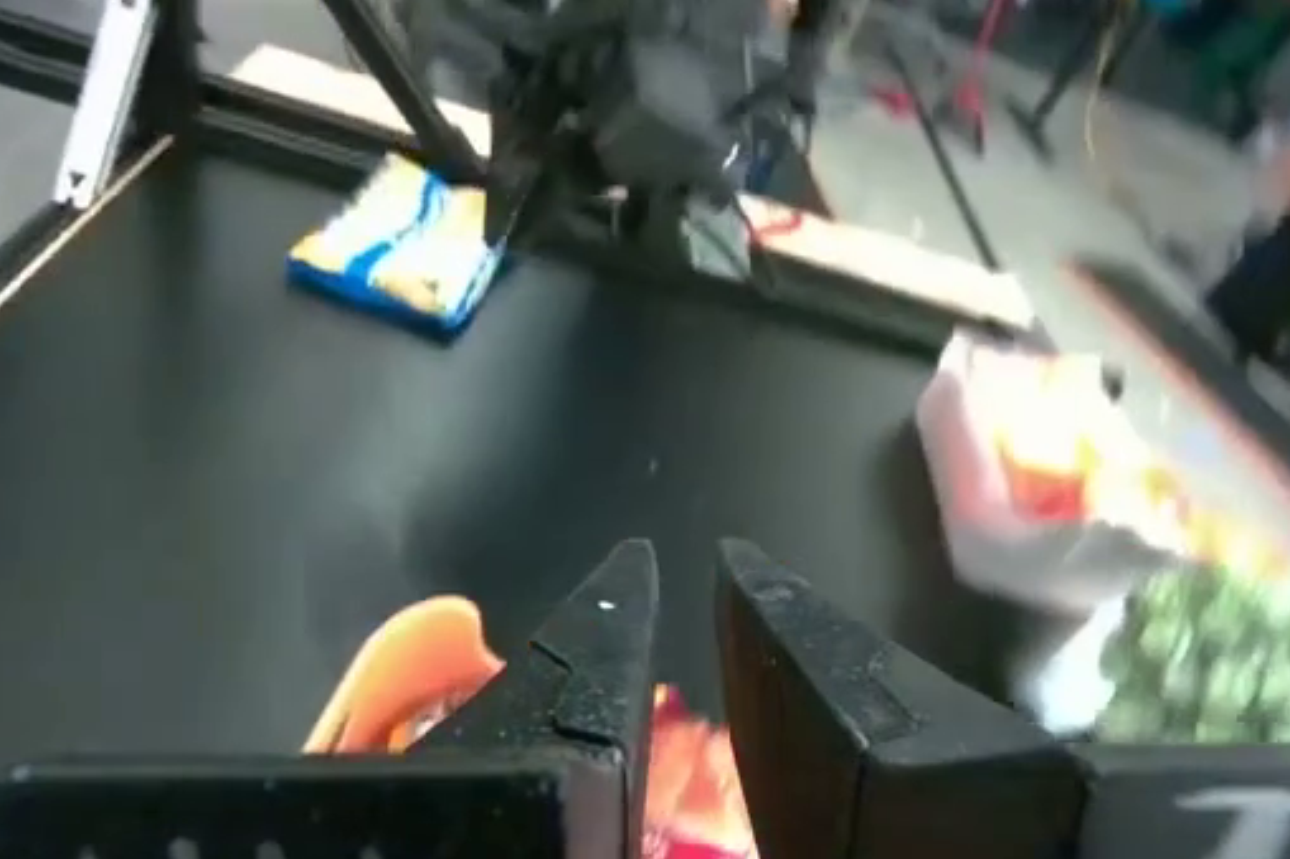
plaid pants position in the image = not in frame
